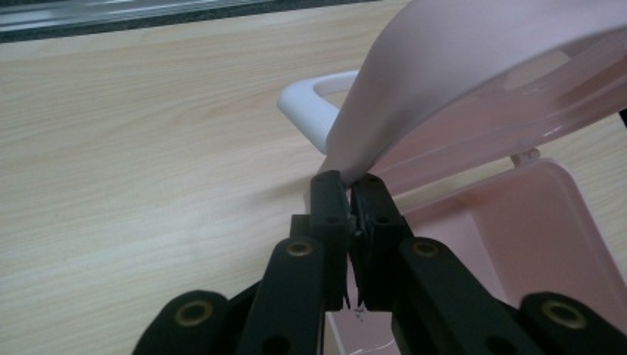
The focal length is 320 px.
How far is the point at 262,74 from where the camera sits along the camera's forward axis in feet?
1.169

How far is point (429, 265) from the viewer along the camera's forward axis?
0.067 metres

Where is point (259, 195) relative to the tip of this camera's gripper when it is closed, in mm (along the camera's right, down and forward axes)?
(-64, 11, 211)

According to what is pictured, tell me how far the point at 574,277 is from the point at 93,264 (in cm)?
41.1

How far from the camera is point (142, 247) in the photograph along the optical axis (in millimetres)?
292

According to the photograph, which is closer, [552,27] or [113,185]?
[552,27]

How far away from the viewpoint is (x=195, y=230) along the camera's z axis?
305mm

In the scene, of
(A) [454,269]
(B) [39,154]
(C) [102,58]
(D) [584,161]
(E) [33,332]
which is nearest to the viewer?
(A) [454,269]

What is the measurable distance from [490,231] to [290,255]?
327 mm

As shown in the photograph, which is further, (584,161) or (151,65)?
(584,161)

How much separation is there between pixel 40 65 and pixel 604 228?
25.98 inches

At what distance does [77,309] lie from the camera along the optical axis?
27.2 centimetres

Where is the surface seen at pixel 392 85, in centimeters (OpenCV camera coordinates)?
(2.1, -2.4, 8.4)

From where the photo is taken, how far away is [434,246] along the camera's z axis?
0.074 meters

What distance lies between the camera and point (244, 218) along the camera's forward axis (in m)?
0.317

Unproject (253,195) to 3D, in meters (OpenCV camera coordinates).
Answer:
(-0.060, 0.018, 0.323)

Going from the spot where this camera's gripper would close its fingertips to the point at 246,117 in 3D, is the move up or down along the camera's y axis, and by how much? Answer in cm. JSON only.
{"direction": "up", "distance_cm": 7.1}

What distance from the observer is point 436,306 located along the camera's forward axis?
5.6 centimetres

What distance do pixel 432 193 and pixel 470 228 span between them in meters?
0.055

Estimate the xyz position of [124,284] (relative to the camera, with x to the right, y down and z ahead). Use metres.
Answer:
(-0.167, 0.095, 0.283)

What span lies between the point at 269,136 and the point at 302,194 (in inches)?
2.77

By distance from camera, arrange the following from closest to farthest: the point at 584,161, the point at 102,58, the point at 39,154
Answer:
1. the point at 39,154
2. the point at 102,58
3. the point at 584,161

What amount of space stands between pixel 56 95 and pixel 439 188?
406 mm

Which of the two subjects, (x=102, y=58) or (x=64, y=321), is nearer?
(x=64, y=321)

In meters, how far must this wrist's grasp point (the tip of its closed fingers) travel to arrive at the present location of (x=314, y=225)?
0.036

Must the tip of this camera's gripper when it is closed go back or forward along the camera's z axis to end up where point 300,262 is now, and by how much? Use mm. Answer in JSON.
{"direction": "back", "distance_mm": 45}

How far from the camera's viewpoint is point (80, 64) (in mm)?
318
